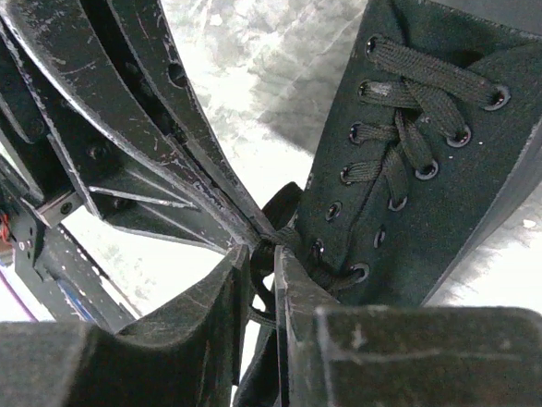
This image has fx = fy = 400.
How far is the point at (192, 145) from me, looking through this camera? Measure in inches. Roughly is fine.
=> 6 in, roughly.
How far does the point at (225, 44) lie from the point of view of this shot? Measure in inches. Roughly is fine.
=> Depth: 10 in.
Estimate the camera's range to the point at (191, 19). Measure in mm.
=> It's roughly 255 mm from the lens.
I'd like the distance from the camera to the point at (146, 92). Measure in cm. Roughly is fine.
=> Depth: 15 cm.
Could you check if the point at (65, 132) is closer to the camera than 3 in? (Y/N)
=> N
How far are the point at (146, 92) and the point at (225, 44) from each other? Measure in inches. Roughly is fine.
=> It's about 4 in.
